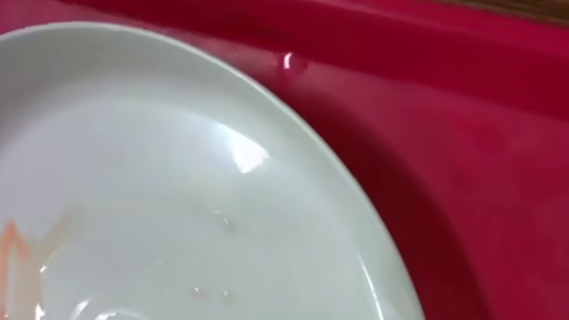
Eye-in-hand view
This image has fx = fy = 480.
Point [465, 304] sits 108 millimetres from the camera.
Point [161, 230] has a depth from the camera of 136 millimetres.
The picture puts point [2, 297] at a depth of 161 millimetres.
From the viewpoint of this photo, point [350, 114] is 120 millimetres away.
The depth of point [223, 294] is 129 millimetres.
